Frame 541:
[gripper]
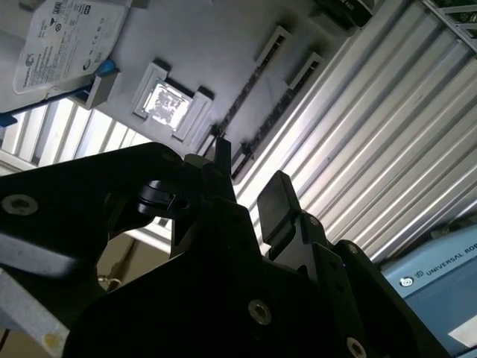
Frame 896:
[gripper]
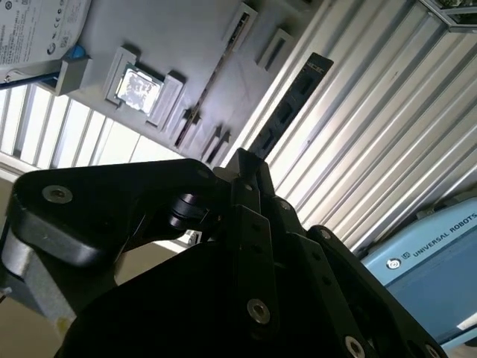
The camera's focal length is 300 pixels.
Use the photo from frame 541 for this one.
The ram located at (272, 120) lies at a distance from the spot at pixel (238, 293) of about 0.246m.
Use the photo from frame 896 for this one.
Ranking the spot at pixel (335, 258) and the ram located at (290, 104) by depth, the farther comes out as the ram located at (290, 104).
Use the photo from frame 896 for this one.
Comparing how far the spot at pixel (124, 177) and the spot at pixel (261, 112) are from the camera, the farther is the spot at pixel (261, 112).
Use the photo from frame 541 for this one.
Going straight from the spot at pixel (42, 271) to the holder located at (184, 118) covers 0.236m.
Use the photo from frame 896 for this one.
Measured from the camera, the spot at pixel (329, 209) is 0.361m away.
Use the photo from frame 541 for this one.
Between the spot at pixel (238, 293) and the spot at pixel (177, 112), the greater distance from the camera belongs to the spot at pixel (177, 112).
